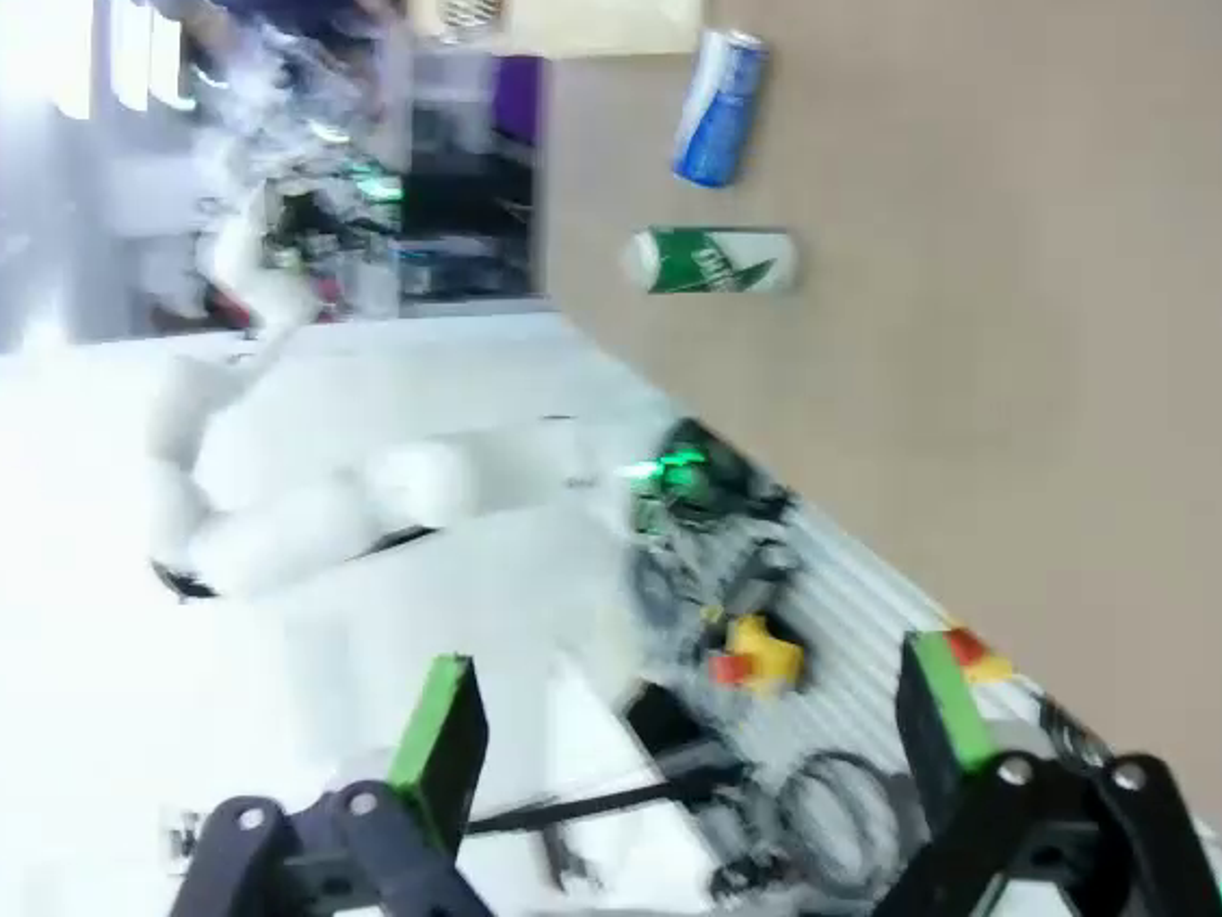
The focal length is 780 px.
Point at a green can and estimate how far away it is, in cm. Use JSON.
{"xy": [711, 265], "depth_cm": 57.8}
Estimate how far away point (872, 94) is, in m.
0.520
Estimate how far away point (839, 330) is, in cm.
59.0
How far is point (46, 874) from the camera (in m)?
1.499
